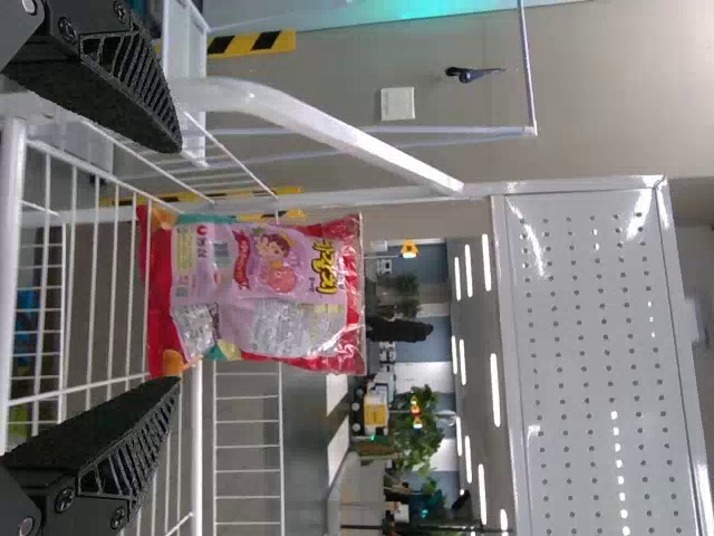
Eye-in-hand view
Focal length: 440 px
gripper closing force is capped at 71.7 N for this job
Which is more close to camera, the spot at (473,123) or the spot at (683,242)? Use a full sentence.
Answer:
Between the spot at (473,123) and the spot at (683,242), the one closer to the camera is the spot at (473,123).
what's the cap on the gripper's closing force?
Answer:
71.7 N
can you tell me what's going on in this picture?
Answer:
a black two-fingered gripper is in front of a colourful snack bag by a white wire rack, with a bright indoor space behind it and the whole view turned sideways.
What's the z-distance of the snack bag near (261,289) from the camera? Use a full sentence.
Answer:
The distance from the camera to the snack bag near (261,289) is 0.42 m.
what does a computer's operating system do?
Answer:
it manages the hardware and lets other programs run on the machine.
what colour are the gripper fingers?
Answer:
black
